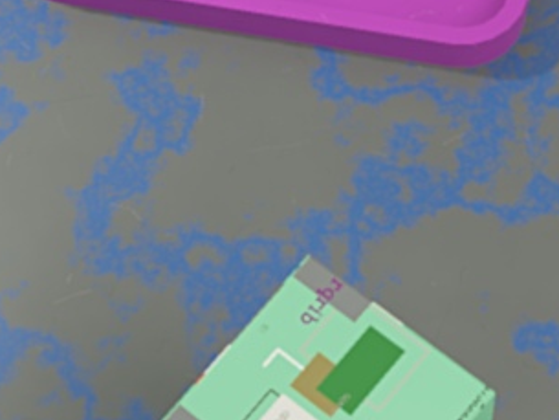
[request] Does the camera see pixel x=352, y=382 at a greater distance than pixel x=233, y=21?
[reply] nope
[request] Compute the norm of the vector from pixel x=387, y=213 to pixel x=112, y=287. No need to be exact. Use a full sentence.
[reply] The 3D distance between pixel x=387, y=213 and pixel x=112, y=287 comes to 109 millimetres.
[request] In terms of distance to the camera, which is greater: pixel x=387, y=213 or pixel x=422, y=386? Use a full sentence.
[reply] Between pixel x=422, y=386 and pixel x=387, y=213, the one that lies farther from the camera is pixel x=387, y=213.
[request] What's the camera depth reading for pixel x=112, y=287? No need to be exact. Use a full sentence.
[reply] Pixel x=112, y=287 sits 735 millimetres from the camera.
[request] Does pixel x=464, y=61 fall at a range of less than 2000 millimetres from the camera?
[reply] yep
